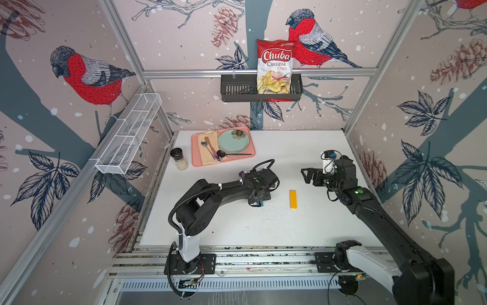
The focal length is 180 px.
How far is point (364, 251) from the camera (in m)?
0.60
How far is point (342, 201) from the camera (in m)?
0.59
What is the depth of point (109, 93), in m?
0.76
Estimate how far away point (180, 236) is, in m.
0.54
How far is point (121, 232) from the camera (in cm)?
80.3
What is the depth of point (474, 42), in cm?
55.6
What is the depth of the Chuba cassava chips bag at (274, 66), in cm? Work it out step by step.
True size ≈ 16.8 cm
Edge pixels: (256, 66), (292, 66)
Apparent size = 292 - 256 = 36 px
Depth = focal length × true size / apparent size = 180 × 16.8 / 36 = 84.0 cm
